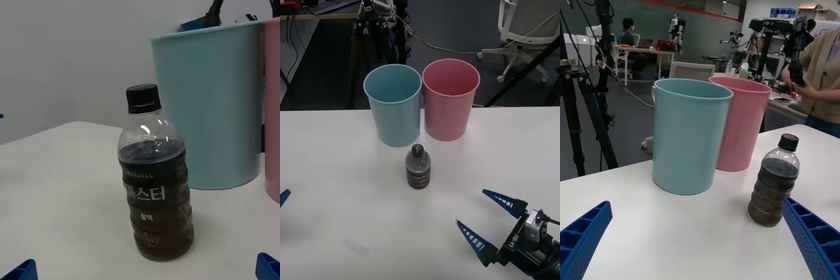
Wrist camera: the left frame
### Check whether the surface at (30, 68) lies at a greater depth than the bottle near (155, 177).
Yes

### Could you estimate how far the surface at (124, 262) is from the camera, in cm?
Approx. 32.2 cm

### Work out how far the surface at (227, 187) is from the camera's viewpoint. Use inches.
Approx. 17.4 in

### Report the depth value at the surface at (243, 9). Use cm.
Approx. 246.6 cm

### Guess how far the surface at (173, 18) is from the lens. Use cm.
Approx. 197.7 cm

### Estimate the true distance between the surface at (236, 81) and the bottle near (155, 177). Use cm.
Approx. 19.2 cm

